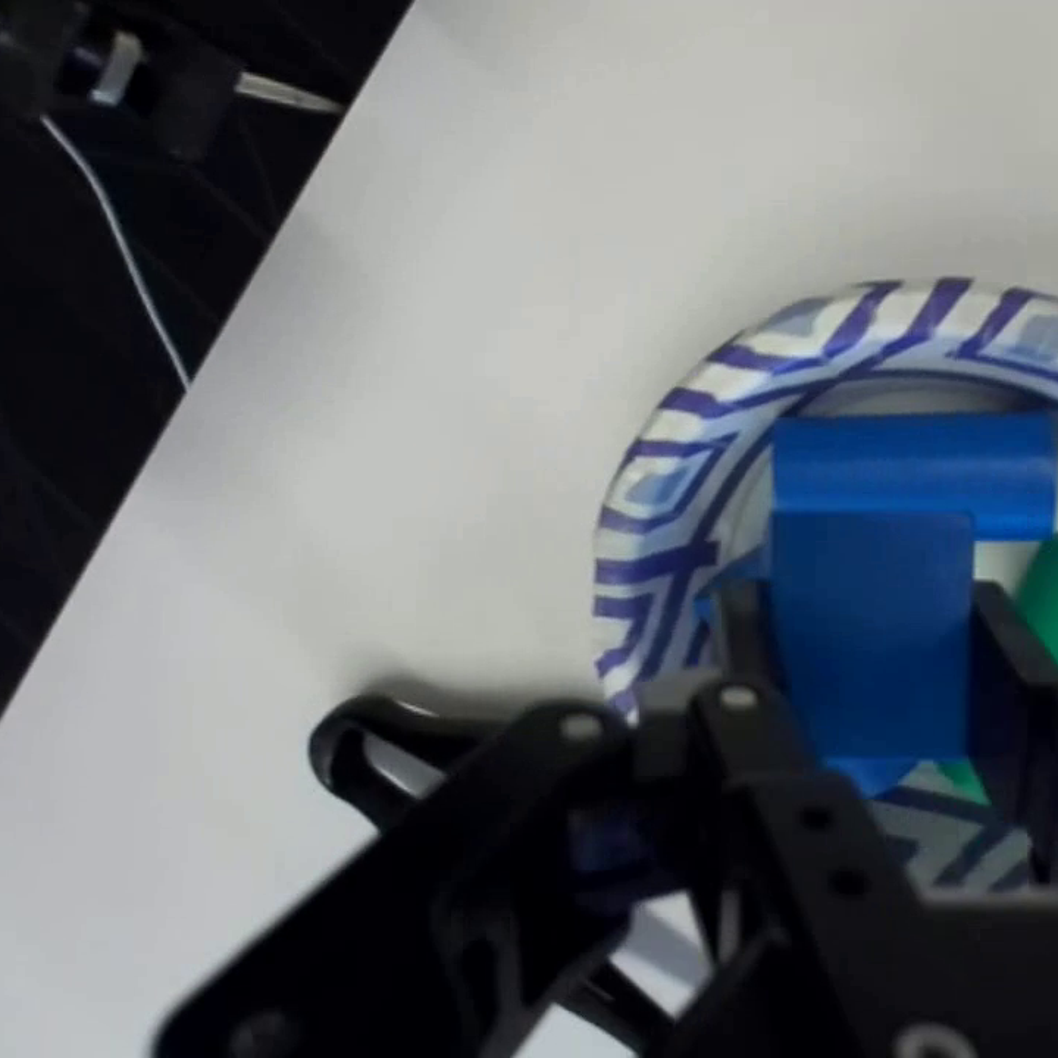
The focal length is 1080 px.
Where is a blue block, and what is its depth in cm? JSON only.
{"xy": [961, 465], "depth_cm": 17.6}
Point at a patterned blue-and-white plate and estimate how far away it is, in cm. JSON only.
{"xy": [941, 332], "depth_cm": 21.1}
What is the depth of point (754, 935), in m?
0.093
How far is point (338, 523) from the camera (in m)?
0.304
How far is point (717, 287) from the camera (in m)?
0.263
